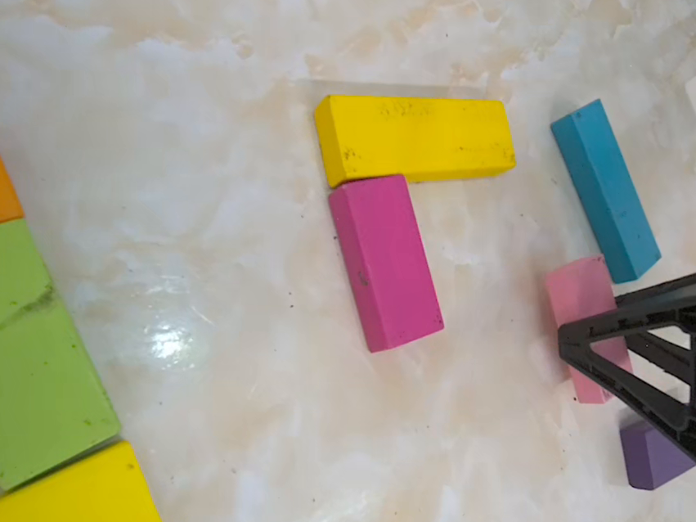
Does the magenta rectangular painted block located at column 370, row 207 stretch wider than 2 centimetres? yes
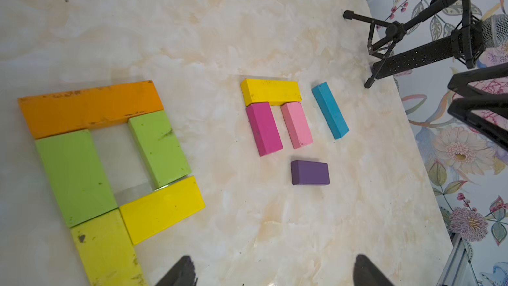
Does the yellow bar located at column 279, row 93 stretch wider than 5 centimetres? no
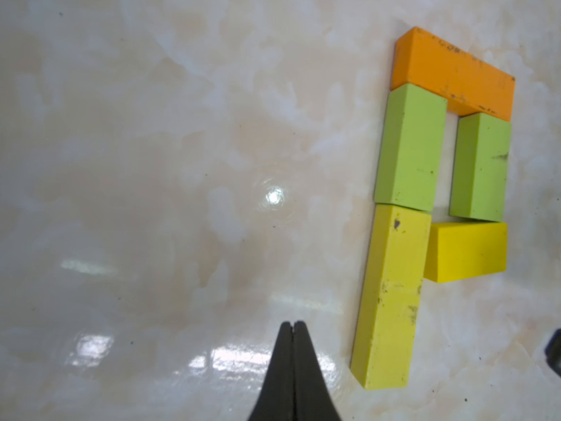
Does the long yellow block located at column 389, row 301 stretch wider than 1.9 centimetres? yes
